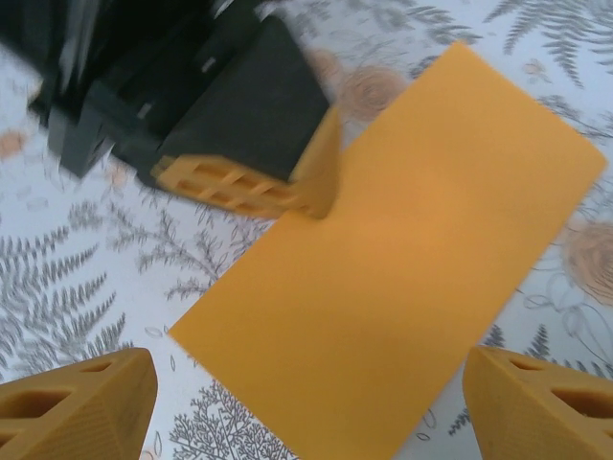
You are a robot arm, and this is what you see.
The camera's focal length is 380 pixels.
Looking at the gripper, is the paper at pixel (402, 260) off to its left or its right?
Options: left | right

right

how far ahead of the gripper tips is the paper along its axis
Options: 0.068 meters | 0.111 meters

0.068 meters

